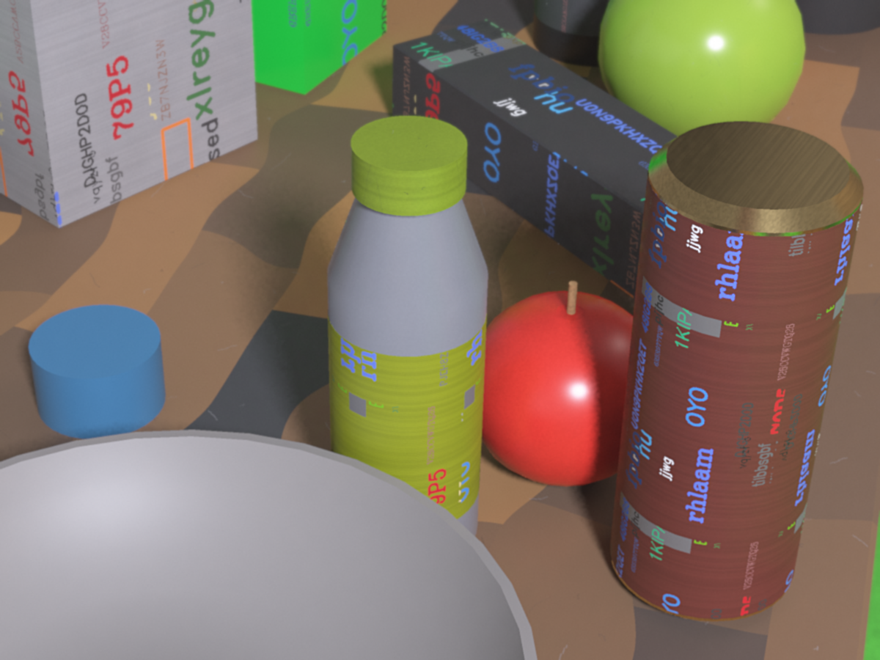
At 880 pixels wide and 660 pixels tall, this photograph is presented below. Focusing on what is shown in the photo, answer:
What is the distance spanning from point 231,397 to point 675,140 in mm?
196

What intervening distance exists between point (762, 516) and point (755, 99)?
0.26 meters

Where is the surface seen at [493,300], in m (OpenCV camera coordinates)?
(0.019, -0.011, 0.612)

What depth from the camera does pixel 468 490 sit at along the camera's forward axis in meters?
0.49

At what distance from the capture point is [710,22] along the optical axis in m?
0.66

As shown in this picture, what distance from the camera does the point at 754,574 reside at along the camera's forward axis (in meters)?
0.47

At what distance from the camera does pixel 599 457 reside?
0.50m

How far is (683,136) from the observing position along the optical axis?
1.420 feet

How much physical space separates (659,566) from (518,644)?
6.9 centimetres

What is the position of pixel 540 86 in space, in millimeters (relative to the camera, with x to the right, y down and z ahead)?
(39, -96, 671)

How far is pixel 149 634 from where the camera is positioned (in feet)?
1.52

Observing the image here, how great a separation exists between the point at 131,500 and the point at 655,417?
0.485 ft

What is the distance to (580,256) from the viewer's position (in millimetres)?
634

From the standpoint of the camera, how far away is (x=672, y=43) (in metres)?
0.66

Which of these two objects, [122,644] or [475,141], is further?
[475,141]

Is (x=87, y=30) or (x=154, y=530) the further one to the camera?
(x=87, y=30)
